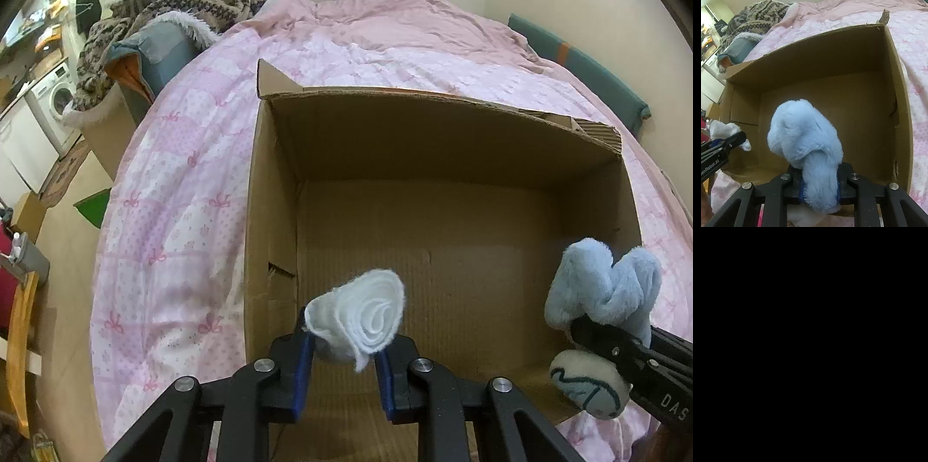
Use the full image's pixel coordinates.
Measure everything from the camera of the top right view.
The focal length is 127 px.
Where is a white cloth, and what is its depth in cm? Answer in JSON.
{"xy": [721, 129], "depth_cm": 14.5}
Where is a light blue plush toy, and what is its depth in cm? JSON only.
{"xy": [806, 136], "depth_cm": 8.0}
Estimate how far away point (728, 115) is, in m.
0.200
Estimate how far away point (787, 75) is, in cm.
20.9
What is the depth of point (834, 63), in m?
0.174
